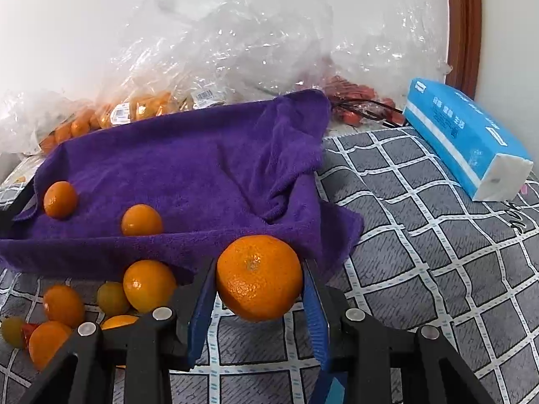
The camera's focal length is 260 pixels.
Judging from the image, how far is the blue tissue pack @ (446, 123) from the purple towel @ (224, 174)? No need to be exact. 226 millimeters
How wide must the gripper open to fit around the large orange @ (259, 273)? No need to be exact. 37 millimeters
